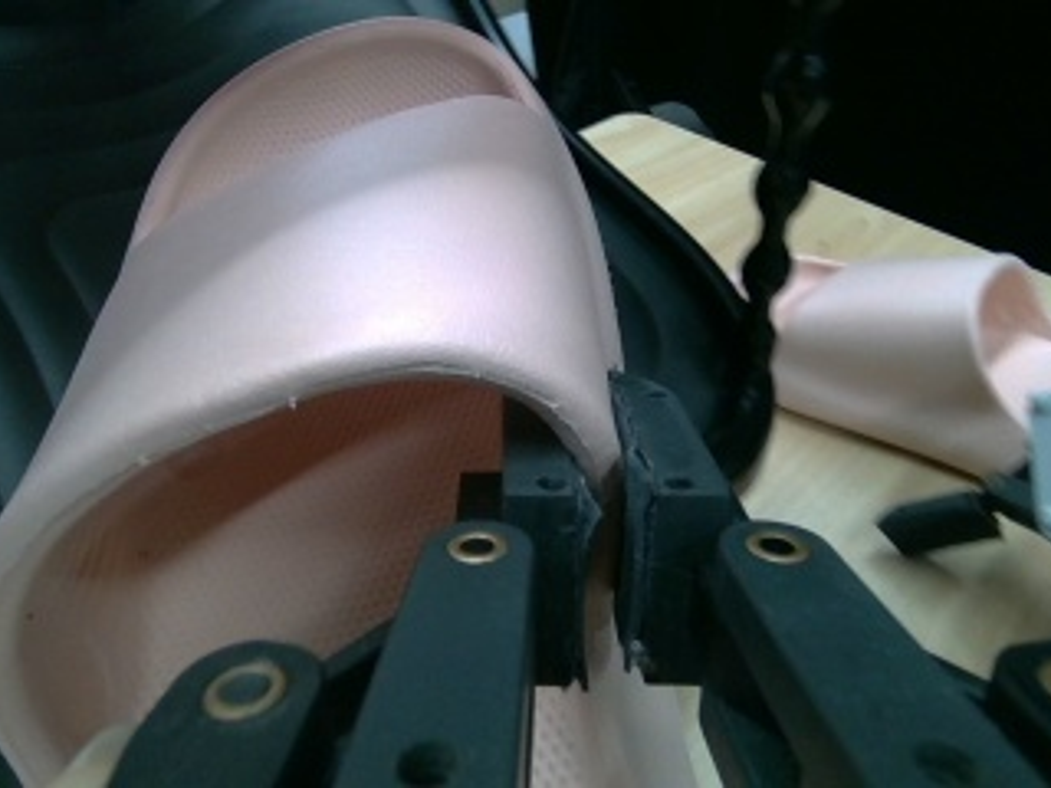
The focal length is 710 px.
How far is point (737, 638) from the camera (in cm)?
6.7
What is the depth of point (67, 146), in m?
0.24
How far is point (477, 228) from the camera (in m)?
0.11
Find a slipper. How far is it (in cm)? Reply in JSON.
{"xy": [921, 349], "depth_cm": 30.9}
